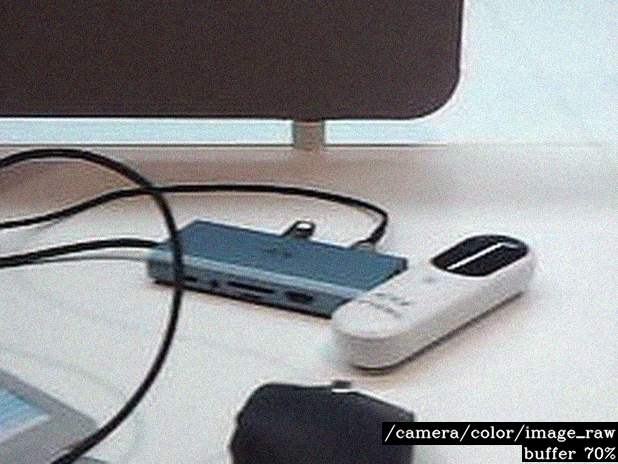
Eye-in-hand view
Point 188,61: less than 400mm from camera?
no
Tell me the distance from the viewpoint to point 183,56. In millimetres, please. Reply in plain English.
It's 721mm away.
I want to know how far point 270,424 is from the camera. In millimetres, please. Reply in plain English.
355mm.
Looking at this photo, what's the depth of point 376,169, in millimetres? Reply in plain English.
About 715mm.
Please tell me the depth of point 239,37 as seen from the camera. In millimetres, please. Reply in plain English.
717mm or so.
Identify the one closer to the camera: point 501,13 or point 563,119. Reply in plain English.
That's point 563,119.
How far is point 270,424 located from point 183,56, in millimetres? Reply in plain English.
Just about 412mm.
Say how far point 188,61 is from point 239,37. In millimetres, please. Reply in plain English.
The distance is about 36mm.
